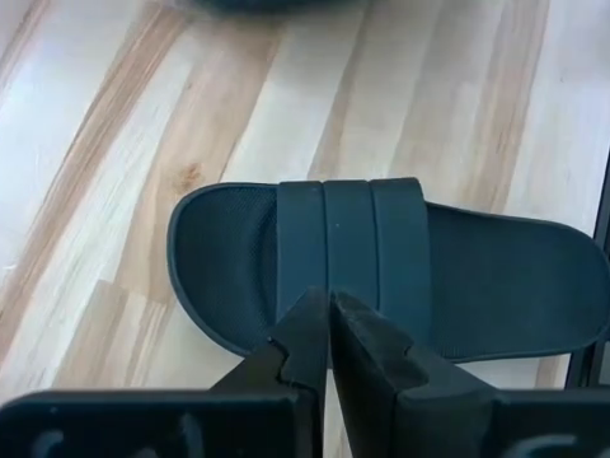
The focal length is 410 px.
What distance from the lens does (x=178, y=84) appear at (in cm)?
24.4

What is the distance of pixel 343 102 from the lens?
0.855 feet

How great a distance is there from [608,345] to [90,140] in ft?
1.092

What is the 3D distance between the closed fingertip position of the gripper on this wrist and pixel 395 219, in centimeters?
8.7

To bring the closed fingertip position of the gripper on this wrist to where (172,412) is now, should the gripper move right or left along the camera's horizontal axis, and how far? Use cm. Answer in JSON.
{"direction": "left", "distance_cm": 1.8}

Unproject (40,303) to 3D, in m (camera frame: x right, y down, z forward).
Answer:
(-0.140, 0.039, 0.210)

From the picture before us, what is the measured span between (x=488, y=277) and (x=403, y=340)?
0.174 m

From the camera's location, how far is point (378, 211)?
18.8 cm

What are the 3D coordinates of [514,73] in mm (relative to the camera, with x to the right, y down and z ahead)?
(142, -106, 283)

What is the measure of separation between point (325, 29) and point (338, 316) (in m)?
0.231

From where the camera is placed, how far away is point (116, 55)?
0.240 meters

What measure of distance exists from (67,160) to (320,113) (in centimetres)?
15.0

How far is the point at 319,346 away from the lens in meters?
0.072

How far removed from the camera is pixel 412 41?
275mm

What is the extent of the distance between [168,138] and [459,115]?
185 mm

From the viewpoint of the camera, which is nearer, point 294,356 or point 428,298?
point 294,356

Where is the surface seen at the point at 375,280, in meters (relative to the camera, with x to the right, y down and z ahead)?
(0.031, 0.023, 0.182)

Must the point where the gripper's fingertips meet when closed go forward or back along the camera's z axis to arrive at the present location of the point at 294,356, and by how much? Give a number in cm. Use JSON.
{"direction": "back", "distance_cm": 4.2}

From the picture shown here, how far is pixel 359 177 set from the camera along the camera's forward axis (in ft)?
0.834

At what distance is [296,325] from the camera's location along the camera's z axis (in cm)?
8.1

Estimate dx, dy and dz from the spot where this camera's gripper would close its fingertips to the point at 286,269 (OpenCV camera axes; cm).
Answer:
(-1.5, -0.2, 7.6)

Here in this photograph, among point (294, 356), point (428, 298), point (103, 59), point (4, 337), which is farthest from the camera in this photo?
point (103, 59)

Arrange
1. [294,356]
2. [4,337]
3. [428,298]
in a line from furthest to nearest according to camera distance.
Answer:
[4,337], [428,298], [294,356]

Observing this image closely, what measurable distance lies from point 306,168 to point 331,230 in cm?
7.3

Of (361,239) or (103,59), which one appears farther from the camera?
(103,59)

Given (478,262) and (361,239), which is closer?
(361,239)

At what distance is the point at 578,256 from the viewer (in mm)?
233
